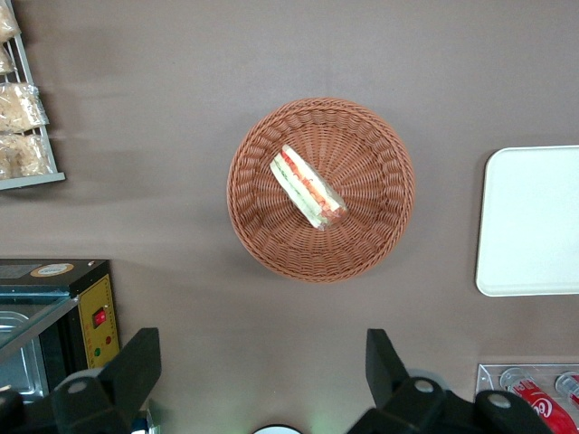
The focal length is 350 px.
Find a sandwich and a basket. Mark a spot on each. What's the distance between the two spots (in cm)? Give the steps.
Sandwich: at (306, 186), depth ≈ 50.4 cm
Basket: at (379, 207), depth ≈ 59.1 cm
Offset in the image plane ≈ 13.0 cm
Depth offset = 59.1 - 50.4 = 8.7 cm
Total distance = √(offset in the image plane² + depth offset²) = √(13.0² + 8.7²) = 15.6 cm
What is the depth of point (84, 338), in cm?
55.4
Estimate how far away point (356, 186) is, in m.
0.589
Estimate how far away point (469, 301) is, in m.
0.645
